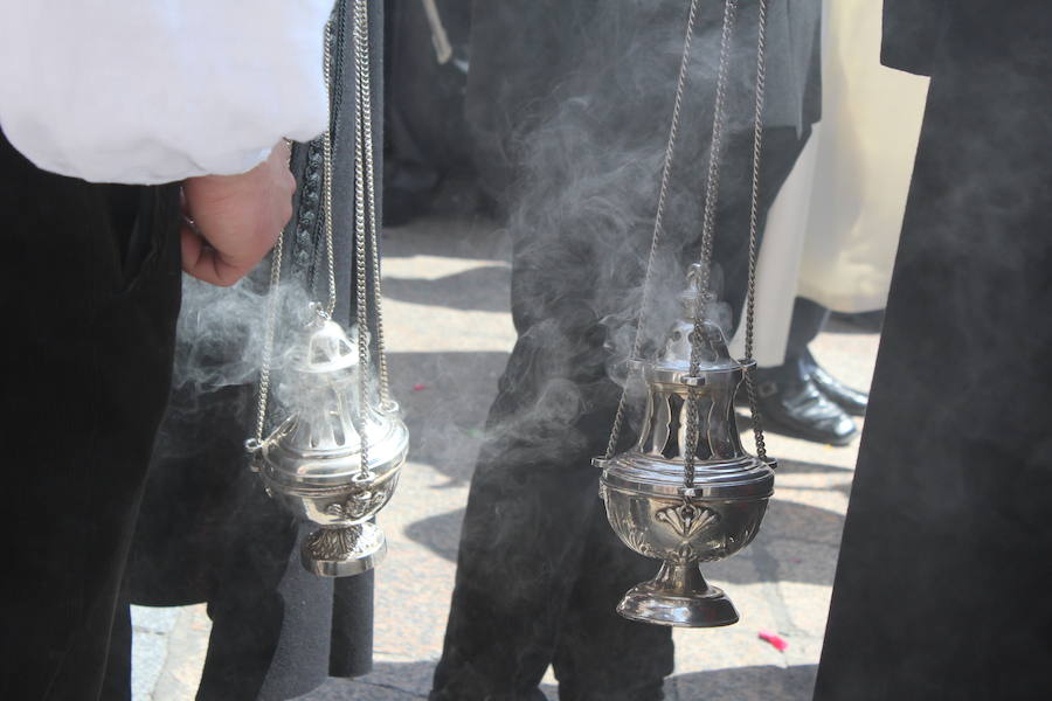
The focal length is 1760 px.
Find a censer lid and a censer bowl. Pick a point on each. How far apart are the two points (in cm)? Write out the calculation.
Censer lid: at (331, 417), depth ≈ 143.3 cm
Censer bowl: at (337, 492), depth ≈ 141.5 cm
Difference in the image plane ≈ 6.0 cm
Depth difference = 143.3 - 141.5 = 1.8 cm
Distance = √(difference in the image plane² + depth difference²) = √(6.0² + 1.8²) = 6.3 cm
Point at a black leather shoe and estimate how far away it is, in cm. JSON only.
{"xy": [800, 407], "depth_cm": 253.7}
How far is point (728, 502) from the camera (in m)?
1.322
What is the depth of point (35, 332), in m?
1.151
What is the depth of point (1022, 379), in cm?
119.6
